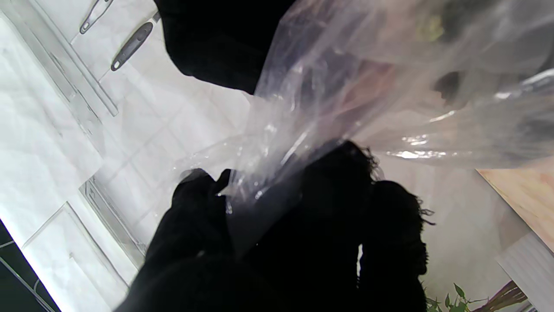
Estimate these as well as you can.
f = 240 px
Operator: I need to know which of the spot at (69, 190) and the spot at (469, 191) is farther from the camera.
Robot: spot at (69, 190)
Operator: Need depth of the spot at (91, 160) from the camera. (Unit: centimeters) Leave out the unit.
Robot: 54.7
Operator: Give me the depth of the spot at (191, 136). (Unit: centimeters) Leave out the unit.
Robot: 51.3
